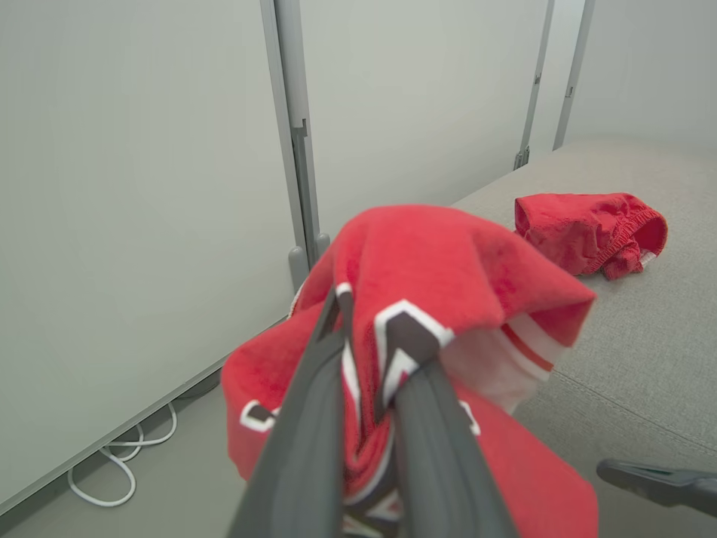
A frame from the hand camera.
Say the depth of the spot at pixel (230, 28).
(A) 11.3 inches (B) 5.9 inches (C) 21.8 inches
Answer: (C)
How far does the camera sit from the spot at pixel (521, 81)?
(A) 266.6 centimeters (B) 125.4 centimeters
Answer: (B)
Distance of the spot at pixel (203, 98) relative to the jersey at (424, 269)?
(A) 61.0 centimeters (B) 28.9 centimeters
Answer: (A)
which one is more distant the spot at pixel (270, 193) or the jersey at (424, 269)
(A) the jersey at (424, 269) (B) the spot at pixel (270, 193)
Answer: (B)
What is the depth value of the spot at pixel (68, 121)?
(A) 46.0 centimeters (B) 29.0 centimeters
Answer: (A)
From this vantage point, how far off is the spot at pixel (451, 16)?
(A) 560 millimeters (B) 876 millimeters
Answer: (B)
